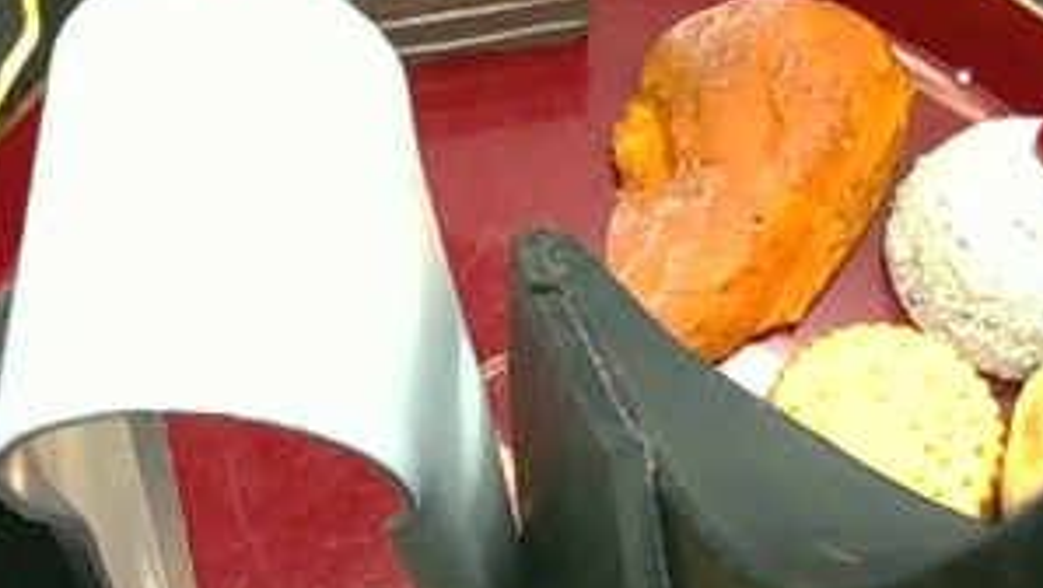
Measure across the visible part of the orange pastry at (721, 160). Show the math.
True size ≈ 6.0 cm
Opposite edges: (620, 117), (871, 224)
Size in the image = √((871 - 620)² + (224 - 117)²) = 273 px
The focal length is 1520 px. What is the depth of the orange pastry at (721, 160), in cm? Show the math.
Distance = focal length × true size / size in the image = 1520 × 6.0 / 273 = 33.4 cm
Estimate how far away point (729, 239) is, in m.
0.32
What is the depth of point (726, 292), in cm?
32.2
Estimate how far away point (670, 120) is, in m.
0.34
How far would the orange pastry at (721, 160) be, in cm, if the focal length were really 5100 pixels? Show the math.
Distance = focal length × true size / size in the image = 5100 × 6.0 / 273 = 112.1 cm
